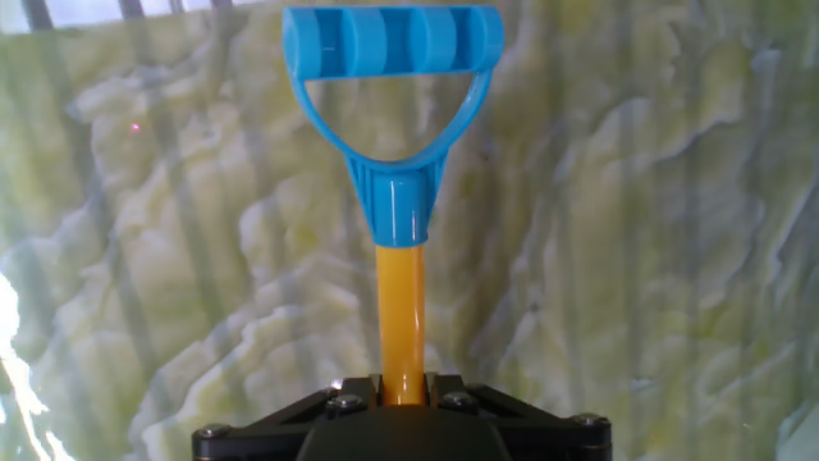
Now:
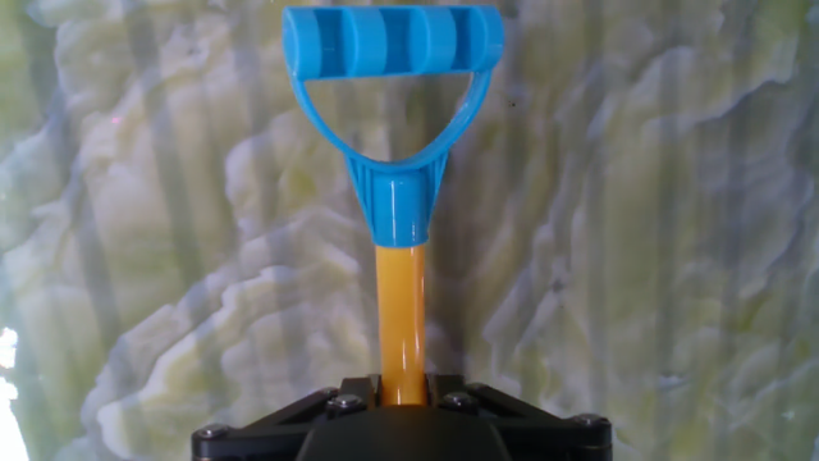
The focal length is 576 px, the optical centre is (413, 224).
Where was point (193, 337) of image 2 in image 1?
[220, 367]
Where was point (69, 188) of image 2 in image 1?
[108, 252]
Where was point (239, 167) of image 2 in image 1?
[252, 226]
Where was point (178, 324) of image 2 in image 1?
[206, 357]
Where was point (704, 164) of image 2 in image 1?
[662, 197]
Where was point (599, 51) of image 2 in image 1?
[561, 107]
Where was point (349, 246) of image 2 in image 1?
[350, 284]
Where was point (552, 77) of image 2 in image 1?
[520, 132]
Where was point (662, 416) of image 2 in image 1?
[634, 415]
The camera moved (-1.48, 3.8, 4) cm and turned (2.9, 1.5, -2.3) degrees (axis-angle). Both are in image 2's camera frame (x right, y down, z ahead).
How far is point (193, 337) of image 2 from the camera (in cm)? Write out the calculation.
Same point in image 1: (220, 367)
Lens distortion: small
Corrected for the turn = (220, 367) rotated by (-2.9, -1.5, 2.3) degrees = (194, 391)
Shift in y = 391 − 337 = 54 px
Pixels from centre = 391 − 224 = 167 px
Depth = (focal length × move down − pixels from centre × move ahead) ÷ shift = (576 × 3.8 − 167 × 4) ÷ 54 = (2188.8 − 668) ÷ 54 = 1520.8 ÷ 54 = 28.2 cm
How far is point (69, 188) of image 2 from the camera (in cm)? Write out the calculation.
Same point in image 1: (108, 252)
Lens distortion: small
Corrected for the turn = (108, 252) rotated by (-2.9, -1.5, 2.3) degrees = (86, 269)
Shift in y = 269 − 188 = 81 px
Pixels from centre = 269 − 224 = 45 px
Depth = (focal length × move down − pixels from centre × move ahead) ÷ shift = (576 × 3.8 − 45 × 4) ÷ 81 = (2188.8 − 180) ÷ 81 = 2008.8 ÷ 81 = 24.8 cm
